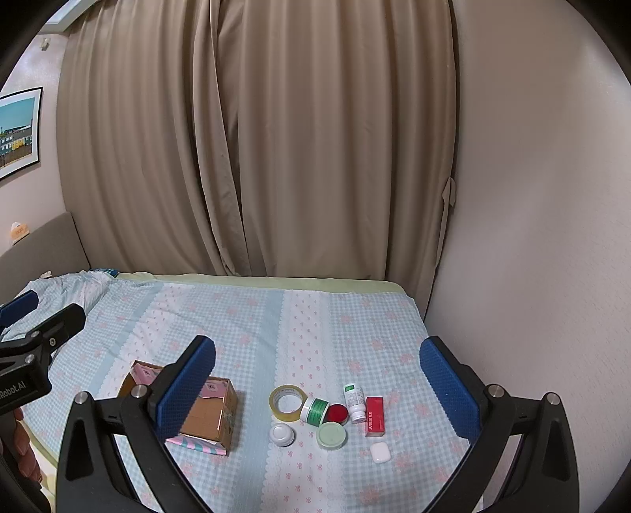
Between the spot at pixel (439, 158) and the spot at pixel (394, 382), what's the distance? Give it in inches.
~30.8 inches
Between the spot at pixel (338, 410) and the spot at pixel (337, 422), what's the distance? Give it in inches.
~1.2 inches
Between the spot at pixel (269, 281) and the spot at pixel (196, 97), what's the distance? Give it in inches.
~32.2 inches
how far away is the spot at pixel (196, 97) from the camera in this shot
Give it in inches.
~25.9 inches
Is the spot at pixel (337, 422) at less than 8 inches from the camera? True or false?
False
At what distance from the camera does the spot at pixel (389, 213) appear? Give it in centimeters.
~89.5 centimeters
